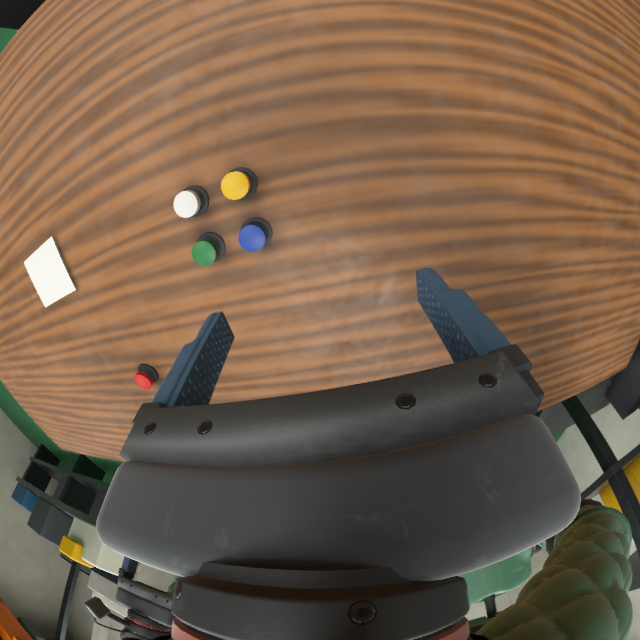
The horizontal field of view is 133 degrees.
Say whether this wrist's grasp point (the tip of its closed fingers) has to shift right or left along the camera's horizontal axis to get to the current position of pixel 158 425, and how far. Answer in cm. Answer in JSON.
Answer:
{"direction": "left", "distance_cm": 4.7}

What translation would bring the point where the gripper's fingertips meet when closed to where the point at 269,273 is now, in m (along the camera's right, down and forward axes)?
(-0.061, -0.048, 0.173)

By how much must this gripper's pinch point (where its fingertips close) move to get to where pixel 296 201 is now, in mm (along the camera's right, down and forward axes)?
(-25, -121, 127)

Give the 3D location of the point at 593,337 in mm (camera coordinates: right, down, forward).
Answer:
(599, 38, 387)

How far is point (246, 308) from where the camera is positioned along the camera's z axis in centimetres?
35.1

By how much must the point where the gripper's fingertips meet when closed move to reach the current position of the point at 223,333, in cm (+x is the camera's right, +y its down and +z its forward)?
(-5.4, 1.6, -0.3)

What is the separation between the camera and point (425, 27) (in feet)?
0.522

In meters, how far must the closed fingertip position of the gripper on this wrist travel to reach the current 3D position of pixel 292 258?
0.178

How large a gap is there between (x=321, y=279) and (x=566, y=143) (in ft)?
1.329

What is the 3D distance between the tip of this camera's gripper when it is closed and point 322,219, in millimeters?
172

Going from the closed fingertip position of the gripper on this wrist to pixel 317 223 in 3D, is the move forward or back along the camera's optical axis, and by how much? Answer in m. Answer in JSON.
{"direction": "forward", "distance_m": 0.140}

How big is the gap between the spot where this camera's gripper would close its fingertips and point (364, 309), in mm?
208

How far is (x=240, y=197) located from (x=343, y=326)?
0.684 feet

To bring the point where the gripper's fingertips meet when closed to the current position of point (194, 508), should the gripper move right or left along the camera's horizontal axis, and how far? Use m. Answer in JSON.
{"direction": "left", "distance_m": 0.025}

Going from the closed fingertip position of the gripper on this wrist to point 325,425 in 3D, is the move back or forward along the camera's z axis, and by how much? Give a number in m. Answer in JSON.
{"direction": "back", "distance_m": 0.095}

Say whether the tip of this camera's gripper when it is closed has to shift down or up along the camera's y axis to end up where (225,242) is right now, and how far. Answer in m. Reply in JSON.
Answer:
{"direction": "up", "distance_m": 0.083}

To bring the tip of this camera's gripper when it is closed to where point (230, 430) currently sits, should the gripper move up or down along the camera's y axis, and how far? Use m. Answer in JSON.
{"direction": "down", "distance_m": 0.035}

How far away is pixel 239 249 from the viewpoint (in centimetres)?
30.8

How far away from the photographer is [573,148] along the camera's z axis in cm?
21.0

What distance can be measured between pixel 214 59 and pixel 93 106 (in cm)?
17.7
